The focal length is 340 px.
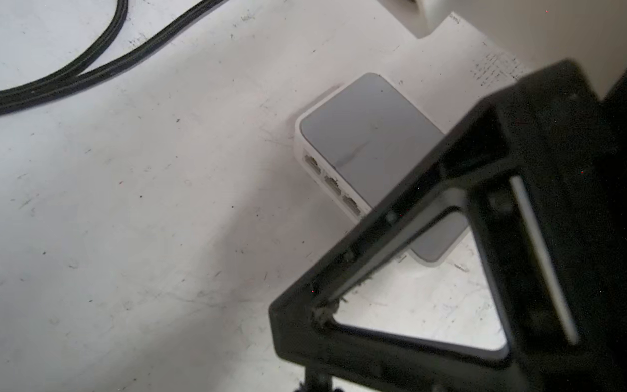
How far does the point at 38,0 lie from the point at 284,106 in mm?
178

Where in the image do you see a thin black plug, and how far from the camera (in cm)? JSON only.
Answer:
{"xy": [317, 381], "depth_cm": 8.9}

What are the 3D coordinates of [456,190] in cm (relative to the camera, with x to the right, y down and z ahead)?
(2.9, -0.1, 6.8)

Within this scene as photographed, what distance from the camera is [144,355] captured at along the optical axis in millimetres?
151

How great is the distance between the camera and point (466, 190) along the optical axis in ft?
0.217

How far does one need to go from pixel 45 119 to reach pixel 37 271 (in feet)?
0.276

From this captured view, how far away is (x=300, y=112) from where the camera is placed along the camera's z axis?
0.710ft

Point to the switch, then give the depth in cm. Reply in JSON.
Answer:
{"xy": [363, 137], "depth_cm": 18.6}

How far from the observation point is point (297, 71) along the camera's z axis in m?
0.230

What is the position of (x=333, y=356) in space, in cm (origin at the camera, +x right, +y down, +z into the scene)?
(0.5, 3.8, 8.5)

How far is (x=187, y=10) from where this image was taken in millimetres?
221

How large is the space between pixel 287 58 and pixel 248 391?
189mm

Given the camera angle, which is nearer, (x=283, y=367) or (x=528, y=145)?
(x=528, y=145)

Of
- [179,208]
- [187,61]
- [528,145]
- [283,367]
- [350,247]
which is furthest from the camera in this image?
[187,61]

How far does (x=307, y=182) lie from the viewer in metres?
0.196

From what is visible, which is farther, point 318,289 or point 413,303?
point 413,303

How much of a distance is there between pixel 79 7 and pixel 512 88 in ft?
0.904

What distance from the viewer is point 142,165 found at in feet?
0.623

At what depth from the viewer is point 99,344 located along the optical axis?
5.96 inches
